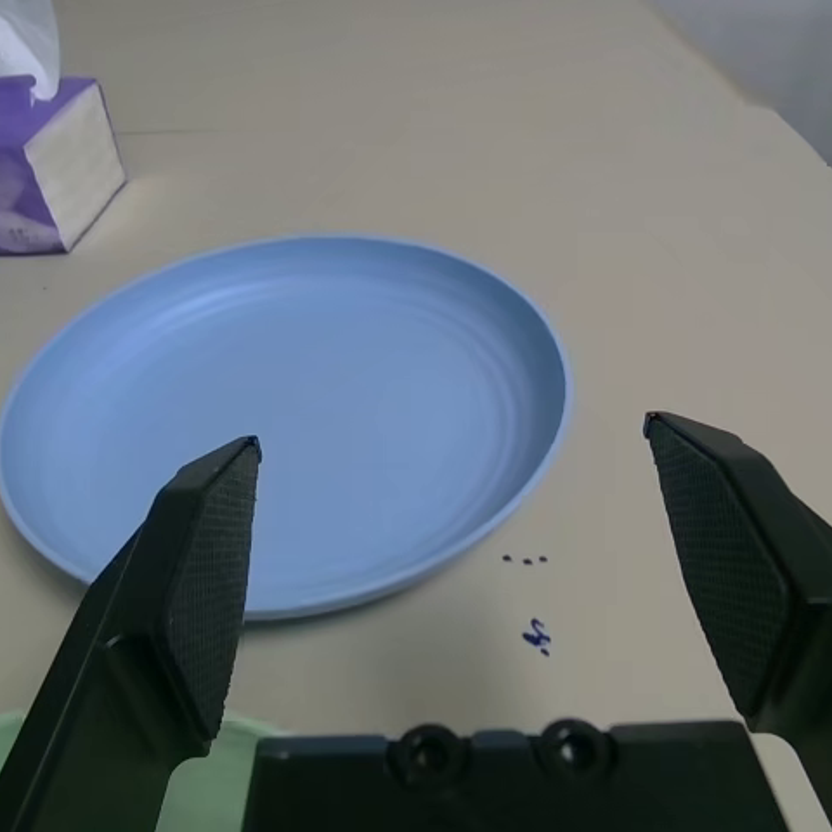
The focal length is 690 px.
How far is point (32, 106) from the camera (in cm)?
34.1
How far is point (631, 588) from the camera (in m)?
0.203
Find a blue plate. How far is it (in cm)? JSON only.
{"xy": [397, 380], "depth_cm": 27.0}
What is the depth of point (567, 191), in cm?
40.3
